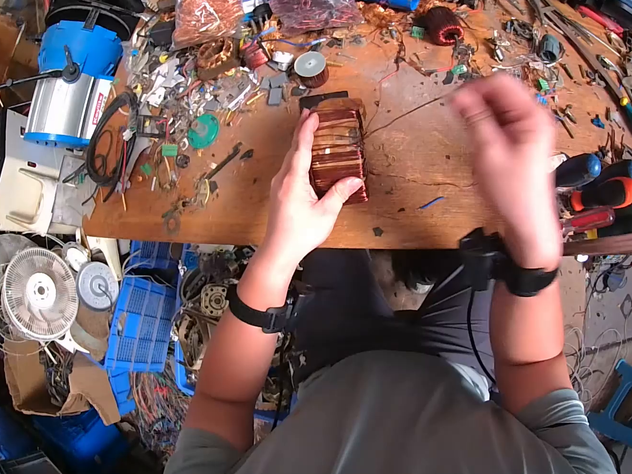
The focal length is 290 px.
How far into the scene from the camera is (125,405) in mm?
1196

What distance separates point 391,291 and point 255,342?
845 mm

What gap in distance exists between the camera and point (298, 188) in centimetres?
29.5

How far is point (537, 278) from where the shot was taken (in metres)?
0.199

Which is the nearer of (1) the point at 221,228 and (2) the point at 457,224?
(2) the point at 457,224

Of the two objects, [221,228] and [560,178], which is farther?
[221,228]

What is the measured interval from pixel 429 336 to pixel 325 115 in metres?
0.422

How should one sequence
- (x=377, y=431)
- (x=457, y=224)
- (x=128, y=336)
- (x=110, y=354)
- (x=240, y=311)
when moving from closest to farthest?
1. (x=377, y=431)
2. (x=240, y=311)
3. (x=457, y=224)
4. (x=110, y=354)
5. (x=128, y=336)

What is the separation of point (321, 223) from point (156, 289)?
1075mm

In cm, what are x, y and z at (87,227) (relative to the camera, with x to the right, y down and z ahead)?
(-58.1, -1.5, 57.8)

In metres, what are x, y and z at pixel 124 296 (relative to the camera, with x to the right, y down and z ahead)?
(-0.725, 0.231, 0.924)

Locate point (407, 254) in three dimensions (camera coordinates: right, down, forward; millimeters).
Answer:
(321, 65, 1003)

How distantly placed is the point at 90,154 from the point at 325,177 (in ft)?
2.054

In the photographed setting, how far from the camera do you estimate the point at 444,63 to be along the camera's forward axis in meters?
0.393

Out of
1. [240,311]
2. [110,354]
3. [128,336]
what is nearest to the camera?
[240,311]

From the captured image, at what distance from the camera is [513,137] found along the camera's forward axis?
15.5 cm

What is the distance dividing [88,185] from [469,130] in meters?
0.803

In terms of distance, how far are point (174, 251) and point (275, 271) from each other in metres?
1.058

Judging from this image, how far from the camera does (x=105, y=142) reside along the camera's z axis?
0.579 metres

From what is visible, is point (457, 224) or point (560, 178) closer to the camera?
point (560, 178)

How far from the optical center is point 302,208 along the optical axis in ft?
0.975

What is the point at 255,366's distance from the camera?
0.328m

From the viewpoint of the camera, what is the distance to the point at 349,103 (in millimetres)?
324
